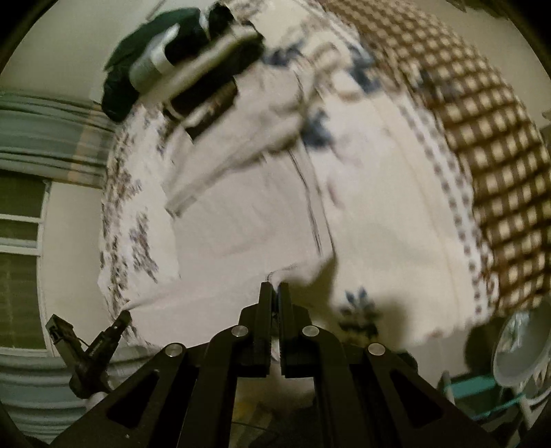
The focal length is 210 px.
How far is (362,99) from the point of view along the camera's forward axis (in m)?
0.226

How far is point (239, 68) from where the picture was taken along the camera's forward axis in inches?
14.53

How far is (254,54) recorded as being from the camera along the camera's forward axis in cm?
34.6

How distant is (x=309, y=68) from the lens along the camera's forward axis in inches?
10.69

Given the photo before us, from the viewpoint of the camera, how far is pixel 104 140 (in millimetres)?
1350

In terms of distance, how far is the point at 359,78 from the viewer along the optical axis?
0.226 meters

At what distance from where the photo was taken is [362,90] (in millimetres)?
225

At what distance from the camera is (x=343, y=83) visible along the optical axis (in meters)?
0.240

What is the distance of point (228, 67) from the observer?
1.204 feet
